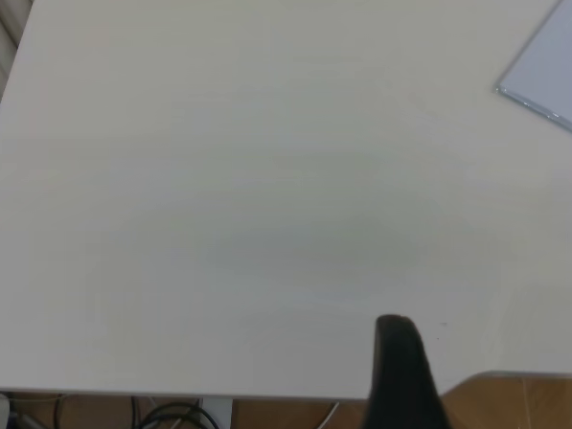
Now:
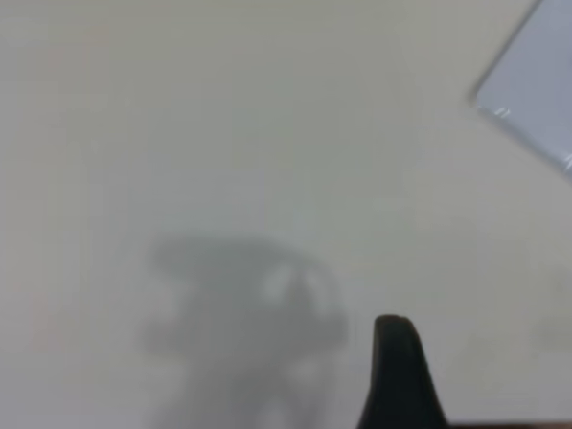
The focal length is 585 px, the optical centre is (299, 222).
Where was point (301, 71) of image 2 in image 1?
[344, 58]
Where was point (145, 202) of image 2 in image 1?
[200, 155]
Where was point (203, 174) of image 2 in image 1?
[254, 134]
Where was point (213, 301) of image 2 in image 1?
[258, 240]
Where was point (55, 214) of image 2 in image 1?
[119, 162]
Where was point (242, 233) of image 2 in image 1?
[289, 182]
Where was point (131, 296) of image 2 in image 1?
[181, 232]
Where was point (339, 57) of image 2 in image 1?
[377, 49]
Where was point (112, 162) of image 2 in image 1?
[174, 124]
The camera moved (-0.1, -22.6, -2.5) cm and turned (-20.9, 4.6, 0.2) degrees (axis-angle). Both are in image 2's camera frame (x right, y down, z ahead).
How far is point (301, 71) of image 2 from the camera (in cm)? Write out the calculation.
Match in image 1: (344, 58)
Lens distortion: small
Without the rotation = (344, 58) rotated by (20.9, -4.6, -0.2) degrees = (300, -211)
Shift in y = -211 - 71 = -282 px
Pixels from centre = -211 - 222 = -433 px
Depth = (focal length * move down - pixels from centre * move ahead) / shift = (585 * (-22.6) - (-433) * (-2.5)) / (-282) = (-13221 - 1082.5) / (-282) = -14303.5 / (-282) = 50.7 cm
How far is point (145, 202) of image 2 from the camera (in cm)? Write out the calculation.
Match in image 1: (200, 155)
Lens distortion: small
Without the rotation = (200, 155) rotated by (20.9, -4.6, -0.2) degrees = (135, -85)
Shift in y = -85 - 202 = -287 px
Pixels from centre = -85 - 222 = -307 px
Depth = (focal length * move down - pixels from centre * move ahead) / shift = (585 * (-22.6) - (-307) * (-2.5)) / (-287) = (-13221 - 767.5) / (-287) = -13988.5 / (-287) = 48.7 cm
